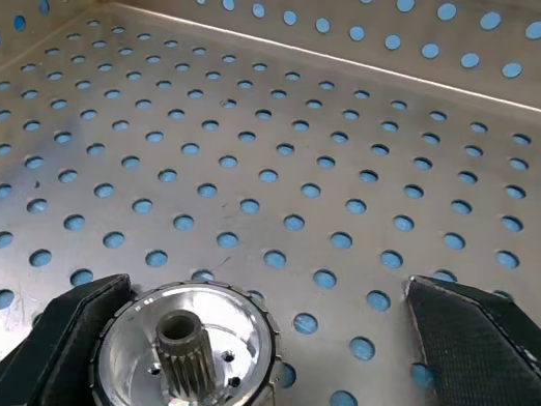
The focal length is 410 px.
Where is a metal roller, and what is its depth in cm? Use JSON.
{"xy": [190, 392], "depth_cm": 7.2}
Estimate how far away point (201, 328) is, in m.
0.070
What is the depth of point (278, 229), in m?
0.122
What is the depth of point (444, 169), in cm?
13.7
